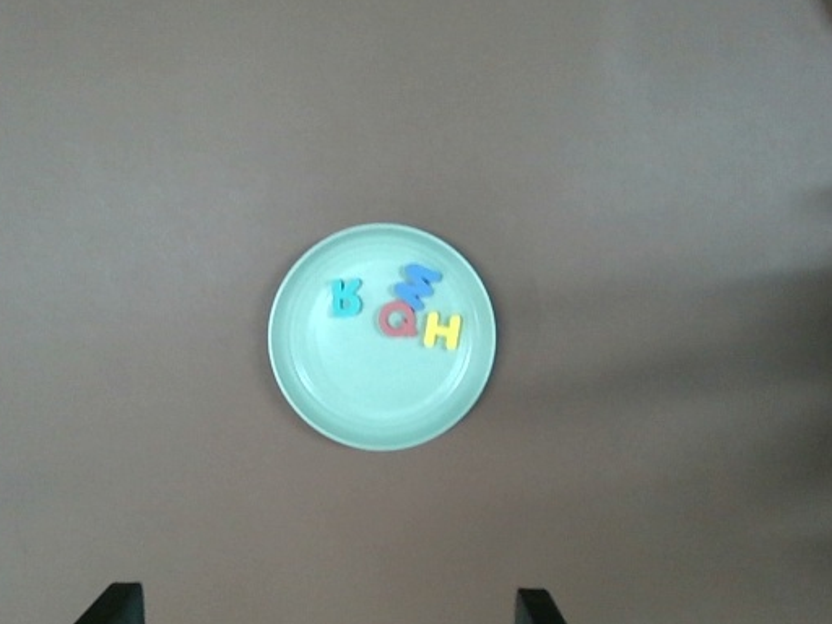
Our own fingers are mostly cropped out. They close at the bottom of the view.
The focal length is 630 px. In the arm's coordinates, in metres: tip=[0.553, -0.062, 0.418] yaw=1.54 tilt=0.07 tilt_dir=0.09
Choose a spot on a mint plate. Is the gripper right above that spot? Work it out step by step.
Mint plate: at (333, 410)
Spot straight below the gripper: (355, 377)
Gap right in the image ≈ -0.020 m
Gap up in the image ≈ -0.031 m
Image right, in the arm's axes = (cos(yaw), sin(yaw)) = (cos(1.54), sin(1.54)) = (0.031, 1.000)
Image up, in the arm's axes = (-sin(yaw), cos(yaw)) = (-1.000, 0.031)
Move = gap right · image right + gap up · image up = -0.020 · (0.031, 1.000) + (-0.031) · (-1.000, 0.031) = (0.030, -0.021) m
Target = tip + move = (0.553, -0.062) + (0.030, -0.021) = (0.583, -0.083) m
Distance to move = √(0.030² + (-0.021)²) = 0.037 m
Lined up (within 0.02 m)? 0.037 ≥ 0.02, so no
